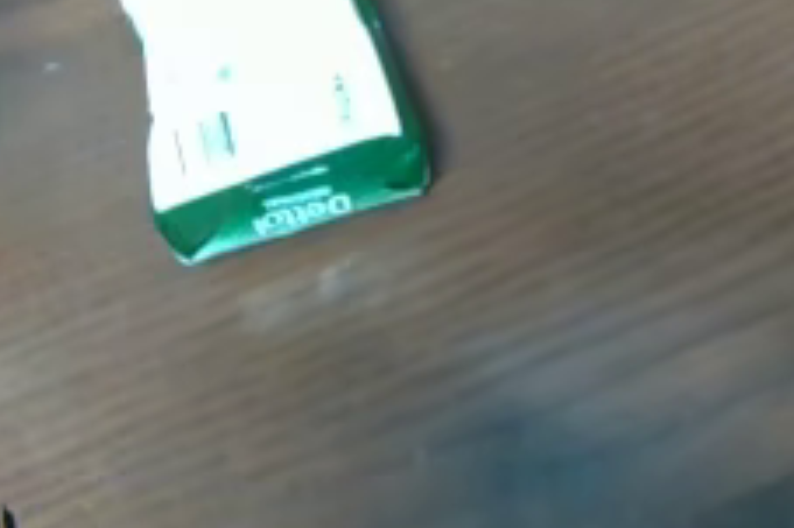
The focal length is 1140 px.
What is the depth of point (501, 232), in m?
0.246
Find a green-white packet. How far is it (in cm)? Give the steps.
Location: (288, 152)
Edge pixels: (152, 100), (379, 30)
Size in the image = sqrt((379 - 152)**2 + (100 - 30)**2) = 238 px
Real size ~ 5.1 cm
Distance from the camera = focal length * real size / size in the image = 1140 * 5.1 / 238 = 24.4 cm
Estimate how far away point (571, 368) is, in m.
0.225
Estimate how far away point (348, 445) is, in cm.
22.2
